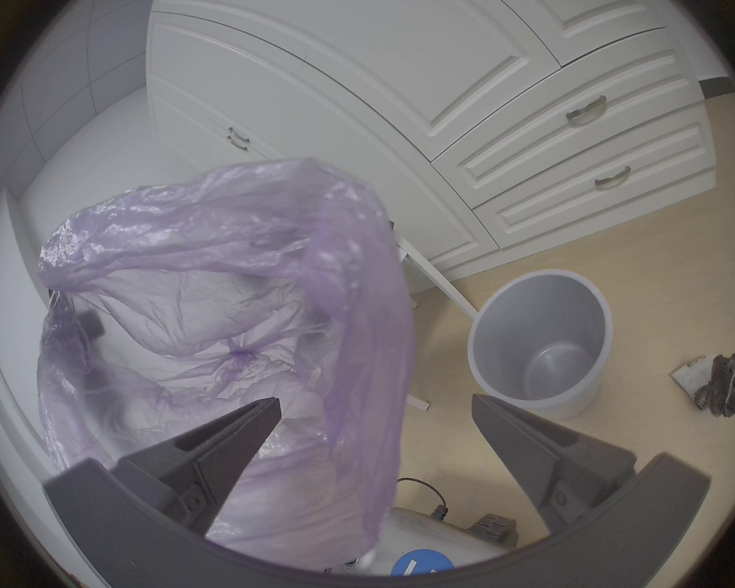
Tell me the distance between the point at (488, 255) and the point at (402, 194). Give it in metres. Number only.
0.372

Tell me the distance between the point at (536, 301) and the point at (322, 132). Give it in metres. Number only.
0.701

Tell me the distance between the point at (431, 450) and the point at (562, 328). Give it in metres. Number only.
0.456

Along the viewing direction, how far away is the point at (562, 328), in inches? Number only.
13.1

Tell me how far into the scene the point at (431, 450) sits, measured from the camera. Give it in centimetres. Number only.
48.1

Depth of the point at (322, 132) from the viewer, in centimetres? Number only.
52.1

